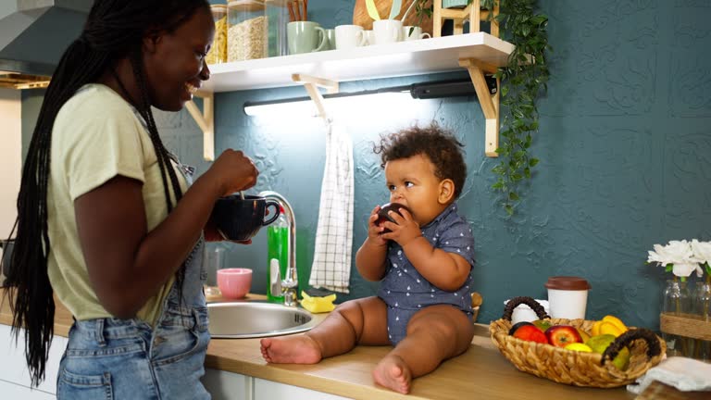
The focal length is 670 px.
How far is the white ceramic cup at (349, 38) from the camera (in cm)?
165.8
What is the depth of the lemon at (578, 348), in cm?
117.9
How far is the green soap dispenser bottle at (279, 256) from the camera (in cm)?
203.9
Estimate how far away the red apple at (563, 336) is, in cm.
122.4
